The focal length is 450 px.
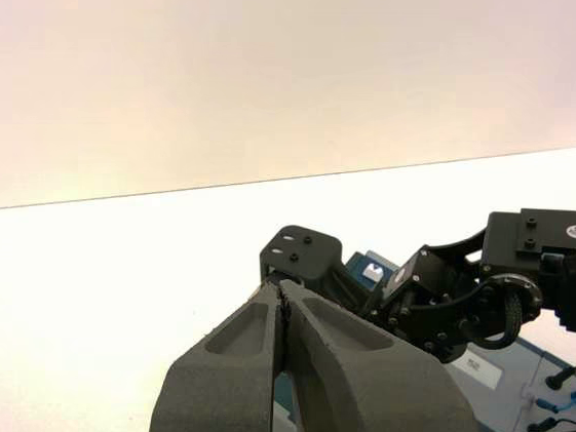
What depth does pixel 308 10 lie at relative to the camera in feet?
1.747

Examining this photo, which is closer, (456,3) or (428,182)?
(456,3)

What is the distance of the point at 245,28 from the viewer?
528mm

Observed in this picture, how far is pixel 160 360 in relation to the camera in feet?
1.627

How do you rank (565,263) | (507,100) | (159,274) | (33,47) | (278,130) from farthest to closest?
(507,100) > (278,130) > (159,274) > (33,47) > (565,263)

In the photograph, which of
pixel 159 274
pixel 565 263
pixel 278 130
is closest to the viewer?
pixel 565 263

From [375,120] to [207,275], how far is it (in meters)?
0.337

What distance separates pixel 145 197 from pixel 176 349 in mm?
257

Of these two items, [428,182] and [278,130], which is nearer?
[278,130]

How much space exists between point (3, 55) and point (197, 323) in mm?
382

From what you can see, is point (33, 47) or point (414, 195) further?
point (414, 195)

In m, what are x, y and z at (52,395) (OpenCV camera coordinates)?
(-0.255, 0.196, 0.456)

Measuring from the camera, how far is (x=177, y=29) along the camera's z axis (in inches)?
19.94

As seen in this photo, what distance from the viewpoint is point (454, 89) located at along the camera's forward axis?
2.212ft

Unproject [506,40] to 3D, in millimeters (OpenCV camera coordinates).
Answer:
(296, -240, 636)

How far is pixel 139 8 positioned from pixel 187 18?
5.4 centimetres

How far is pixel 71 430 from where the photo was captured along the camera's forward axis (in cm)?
43.5

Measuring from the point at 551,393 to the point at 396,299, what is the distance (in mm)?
265

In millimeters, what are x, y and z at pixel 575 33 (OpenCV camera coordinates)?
(398, -255, 657)

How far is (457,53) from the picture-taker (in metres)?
0.631

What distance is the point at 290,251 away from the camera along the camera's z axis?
295 mm

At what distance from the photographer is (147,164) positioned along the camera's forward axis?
629 millimetres

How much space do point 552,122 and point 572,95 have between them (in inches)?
1.98
